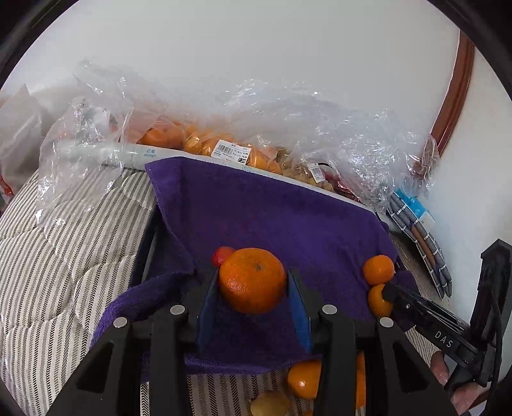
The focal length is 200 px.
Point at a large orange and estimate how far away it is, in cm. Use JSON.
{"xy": [252, 280], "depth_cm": 10.1}
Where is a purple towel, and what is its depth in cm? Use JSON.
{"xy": [275, 218], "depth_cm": 24.5}
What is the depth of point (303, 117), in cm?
33.7
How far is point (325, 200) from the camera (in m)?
0.282
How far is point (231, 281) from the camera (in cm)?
10.2
